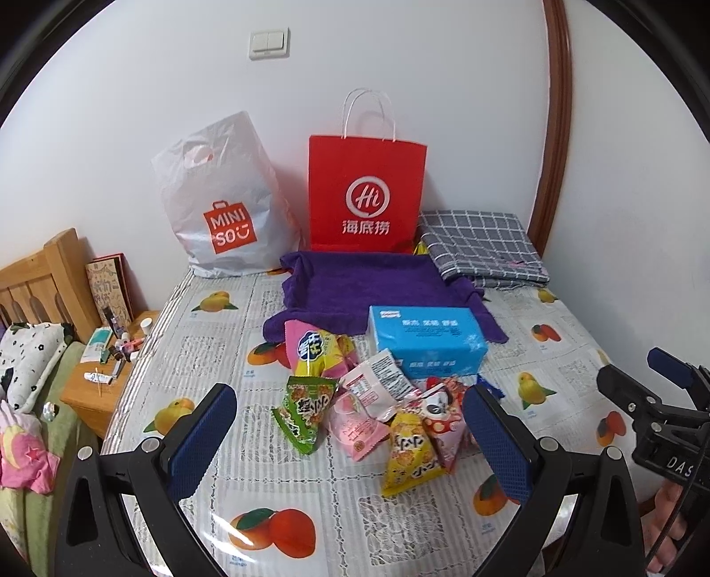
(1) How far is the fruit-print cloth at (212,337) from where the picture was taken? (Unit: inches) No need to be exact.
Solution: It's roughly 15 in from the lens.
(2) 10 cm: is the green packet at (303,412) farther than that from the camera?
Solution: yes
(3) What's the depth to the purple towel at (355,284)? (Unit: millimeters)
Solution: Close to 520 mm.
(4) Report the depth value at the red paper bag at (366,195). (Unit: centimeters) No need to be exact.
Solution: 49 cm from the camera.
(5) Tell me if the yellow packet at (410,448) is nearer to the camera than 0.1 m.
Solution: no
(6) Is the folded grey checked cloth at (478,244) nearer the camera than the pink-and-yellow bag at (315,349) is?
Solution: no
